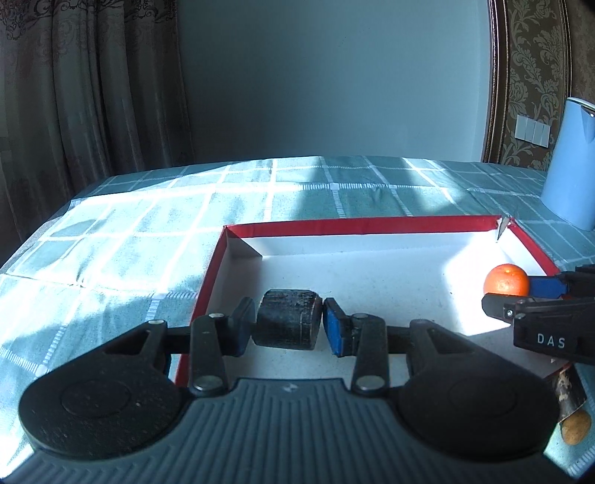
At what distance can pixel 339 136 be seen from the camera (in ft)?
3.321

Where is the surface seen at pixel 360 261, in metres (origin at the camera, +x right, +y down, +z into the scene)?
(0.064, 0.024, 0.252)

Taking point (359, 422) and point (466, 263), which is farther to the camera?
point (466, 263)

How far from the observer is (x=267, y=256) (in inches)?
10.40

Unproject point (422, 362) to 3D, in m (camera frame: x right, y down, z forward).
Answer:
(0.038, 0.036, 0.067)

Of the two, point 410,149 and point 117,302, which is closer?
point 117,302

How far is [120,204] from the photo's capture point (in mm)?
389

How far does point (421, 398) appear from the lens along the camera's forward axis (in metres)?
0.050

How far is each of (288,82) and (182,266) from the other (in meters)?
0.926

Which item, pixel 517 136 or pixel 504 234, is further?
pixel 517 136

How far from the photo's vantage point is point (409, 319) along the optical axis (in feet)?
0.629

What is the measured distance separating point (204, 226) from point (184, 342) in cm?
24.0

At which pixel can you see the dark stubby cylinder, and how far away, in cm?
(288,320), 12.9 cm

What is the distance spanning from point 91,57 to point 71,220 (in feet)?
1.988

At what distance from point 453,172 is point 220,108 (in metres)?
0.943

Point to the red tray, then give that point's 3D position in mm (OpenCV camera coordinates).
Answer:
(376, 226), at (82, -9, 258)

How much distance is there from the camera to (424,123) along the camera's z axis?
0.887 meters

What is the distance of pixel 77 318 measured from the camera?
0.190 m

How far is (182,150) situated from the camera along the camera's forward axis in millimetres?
1148
